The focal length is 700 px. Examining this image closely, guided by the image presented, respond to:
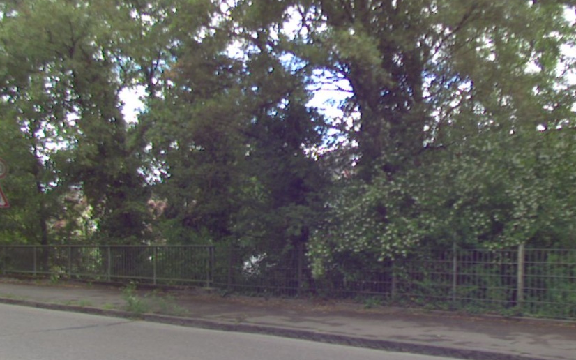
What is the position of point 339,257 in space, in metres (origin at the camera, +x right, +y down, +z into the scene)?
(1.04, 1.52, 13.95)

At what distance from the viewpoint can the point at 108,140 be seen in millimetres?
21362

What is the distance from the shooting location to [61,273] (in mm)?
21456

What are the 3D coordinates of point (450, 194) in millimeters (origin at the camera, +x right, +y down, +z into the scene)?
(2924, 256, 12461)

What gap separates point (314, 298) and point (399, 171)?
3162 millimetres

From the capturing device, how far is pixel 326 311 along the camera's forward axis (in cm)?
1290

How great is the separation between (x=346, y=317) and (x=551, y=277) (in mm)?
3495

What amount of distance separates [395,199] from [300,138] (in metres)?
3.80

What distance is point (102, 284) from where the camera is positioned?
19610mm

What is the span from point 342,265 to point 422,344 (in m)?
5.01

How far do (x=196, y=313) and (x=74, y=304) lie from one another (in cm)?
357

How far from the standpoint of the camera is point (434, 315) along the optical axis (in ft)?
38.6

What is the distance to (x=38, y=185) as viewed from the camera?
2529 centimetres

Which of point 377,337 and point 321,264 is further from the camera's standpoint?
point 321,264

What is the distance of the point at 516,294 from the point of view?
1172 centimetres

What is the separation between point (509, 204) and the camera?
12277 millimetres

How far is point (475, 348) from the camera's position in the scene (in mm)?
8527

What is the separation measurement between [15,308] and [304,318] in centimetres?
796

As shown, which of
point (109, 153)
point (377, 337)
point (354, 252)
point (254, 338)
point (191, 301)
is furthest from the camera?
point (109, 153)

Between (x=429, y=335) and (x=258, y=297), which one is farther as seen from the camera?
(x=258, y=297)

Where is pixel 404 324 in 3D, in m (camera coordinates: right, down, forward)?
(1.84, 2.20, 10.73)

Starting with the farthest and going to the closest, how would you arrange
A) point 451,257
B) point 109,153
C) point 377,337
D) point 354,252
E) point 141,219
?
point 141,219 → point 109,153 → point 354,252 → point 451,257 → point 377,337

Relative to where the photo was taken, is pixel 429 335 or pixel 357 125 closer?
pixel 429 335
